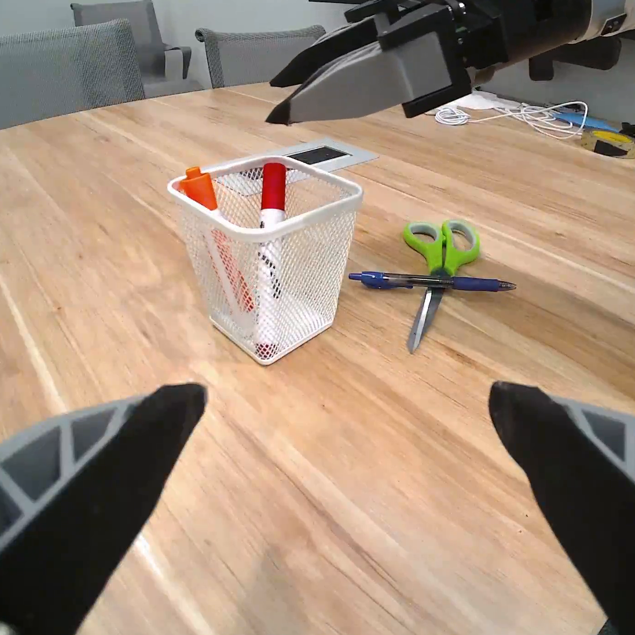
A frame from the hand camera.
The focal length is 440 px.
### Exceeds 5cm in width: the pen holder at (x=270, y=282)?
Yep.

### What's the distance to the blue pen at (x=376, y=279) from the camera position? I need it in centimeters. Just the number.
37.4

### Estimate how far the green-handled scissors at (x=433, y=244) lies from the marker at (x=274, y=172) in the physical scene. I need it in centimeters. Just the number.
18.5

